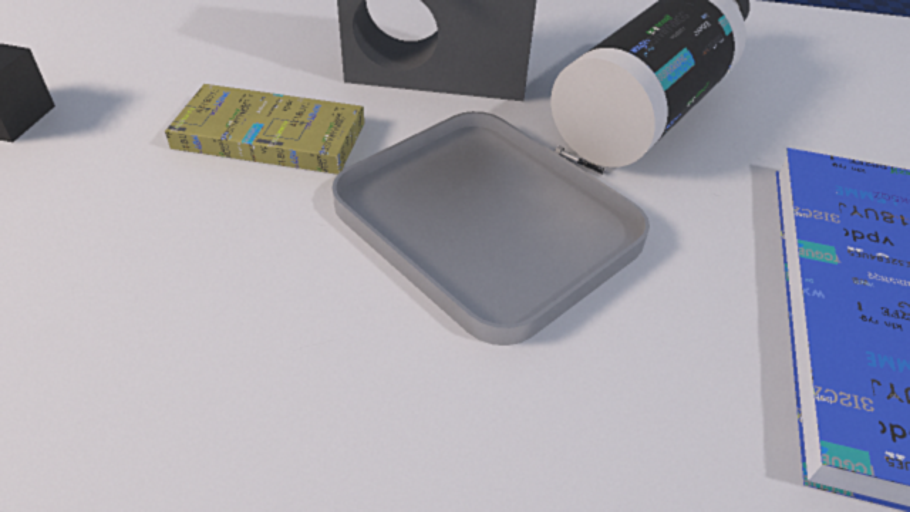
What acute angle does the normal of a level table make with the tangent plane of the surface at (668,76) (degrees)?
45°
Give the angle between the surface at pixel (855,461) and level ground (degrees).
0°
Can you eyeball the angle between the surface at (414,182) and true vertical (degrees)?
90°
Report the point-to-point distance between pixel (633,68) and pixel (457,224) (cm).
13 centimeters
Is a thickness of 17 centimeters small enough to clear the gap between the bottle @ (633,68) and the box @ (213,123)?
No
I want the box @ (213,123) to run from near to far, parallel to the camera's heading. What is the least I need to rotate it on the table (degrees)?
82°
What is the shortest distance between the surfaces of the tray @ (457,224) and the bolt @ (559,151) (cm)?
1 centimeter
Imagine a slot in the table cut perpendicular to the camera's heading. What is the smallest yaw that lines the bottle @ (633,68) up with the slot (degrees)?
51°
